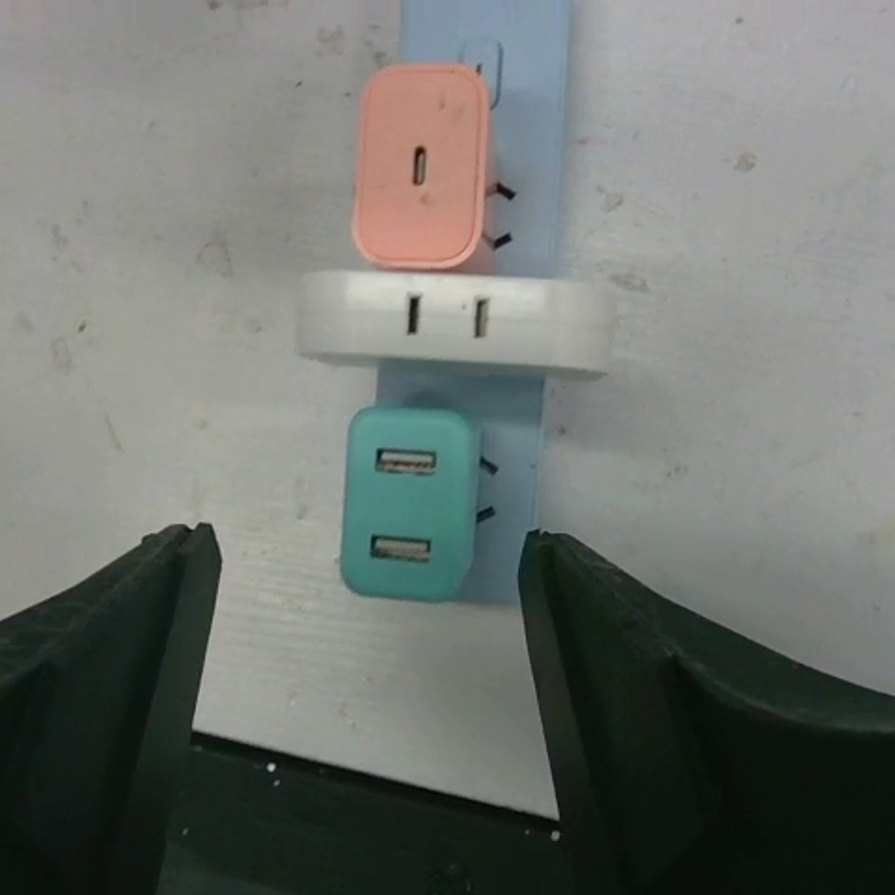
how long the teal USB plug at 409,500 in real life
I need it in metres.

About 0.040 metres.

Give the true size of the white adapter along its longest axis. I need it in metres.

It's 0.060 metres long.

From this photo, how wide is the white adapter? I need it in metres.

I'd put it at 0.016 metres.

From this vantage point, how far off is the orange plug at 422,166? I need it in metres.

Depth: 0.170 metres.

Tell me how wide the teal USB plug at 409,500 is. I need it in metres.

Something like 0.028 metres.

